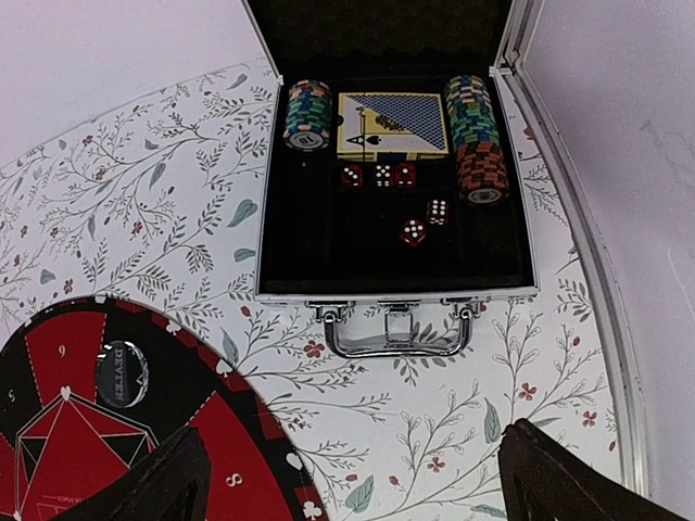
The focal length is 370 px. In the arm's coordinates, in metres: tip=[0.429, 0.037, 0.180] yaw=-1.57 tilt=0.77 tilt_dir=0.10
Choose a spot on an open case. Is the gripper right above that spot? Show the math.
Open case: pixel (396, 292)
Going straight down, the gripper lands at: (377, 404)
Offset right in the picture ~ 0.017 m
Offset up in the picture ~ 0.075 m
Picture right, in the arm's axes = (cos(yaw), sin(yaw)) = (cos(-1.57), sin(-1.57)) = (0.001, -1.000)
Picture up, in the arm's axes = (-sin(yaw), cos(yaw)) = (1.000, 0.001)
Move = offset right * picture right + offset up * picture up = 0.017 * (0.001, -1.000) + 0.075 * (1.000, 0.001) = (0.075, -0.017) m
New position = tip + move = (0.429, 0.037) + (0.075, -0.017) = (0.504, 0.020) m
Distance to move = sqrt(0.075**2 + (-0.017)**2) = 0.077 m
Lined up (within 0.02 m)? 0.077 >= 0.02, so no
